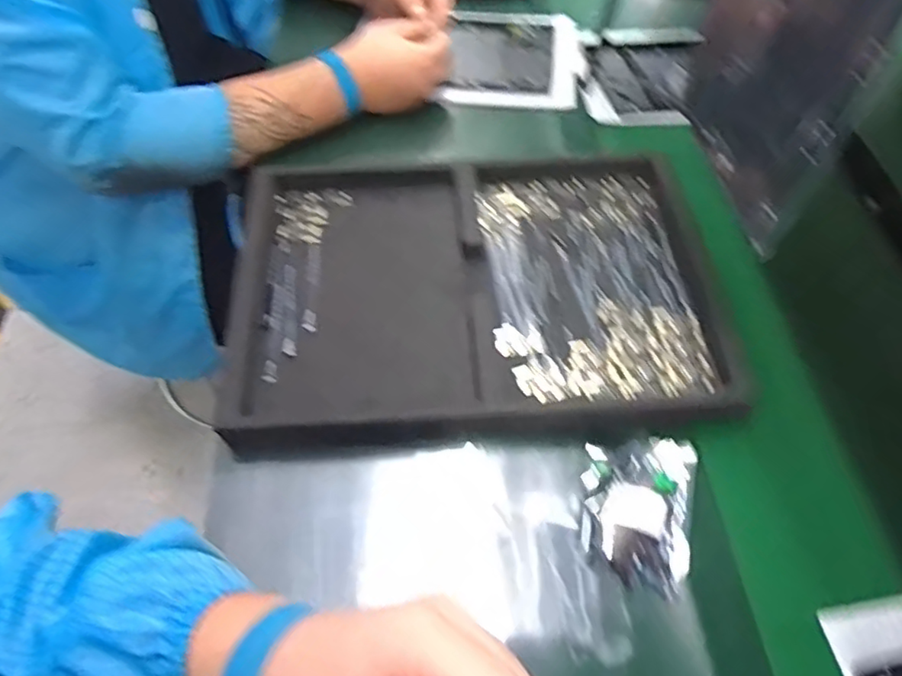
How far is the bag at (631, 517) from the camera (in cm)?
46.2
